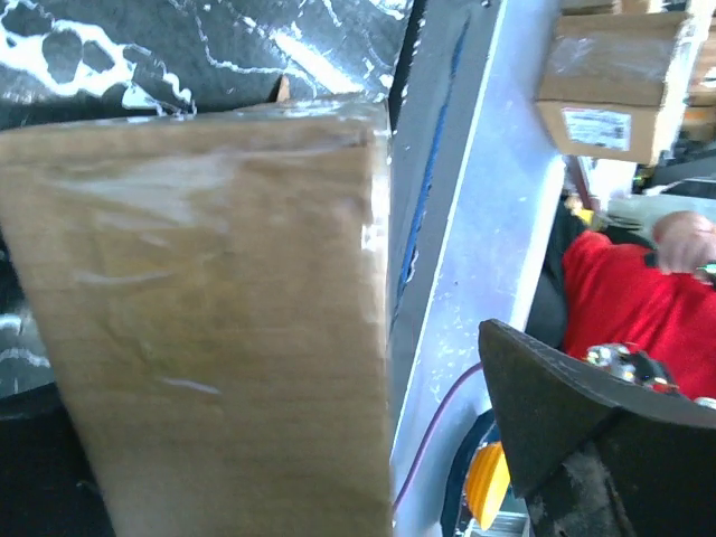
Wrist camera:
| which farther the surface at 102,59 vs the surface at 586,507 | surface at 102,59 |
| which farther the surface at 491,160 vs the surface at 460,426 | surface at 460,426 |
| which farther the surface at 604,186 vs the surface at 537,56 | surface at 604,186 |
